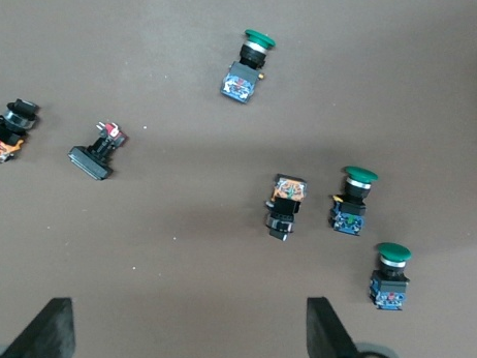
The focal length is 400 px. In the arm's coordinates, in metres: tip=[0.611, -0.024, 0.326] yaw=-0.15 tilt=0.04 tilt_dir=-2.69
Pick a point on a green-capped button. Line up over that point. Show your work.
Green-capped button: pixel (390, 278)
Going straight down, the gripper lands at: (212, 176)
Offset right in the picture ≈ 0.220 m
Offset up in the picture ≈ -0.125 m
Picture right, in the arm's axes = (cos(yaw), sin(yaw)) = (cos(-0.15), sin(-0.15)) = (0.989, -0.149)
Picture up, in the arm's axes = (-sin(yaw), cos(yaw)) = (0.149, 0.989)
Move = offset right × picture right + offset up × picture up = 0.220 × (0.989, -0.149) + (-0.125) × (0.149, 0.989) = (0.199, -0.156) m
Target = tip + move = (0.611, -0.024) + (0.199, -0.156) = (0.810, -0.180) m
Length of the move = √(0.199² + (-0.156)²) = 0.253 m
Lined up to begin with (within 0.02 m)? 0.253 ≥ 0.02, so no
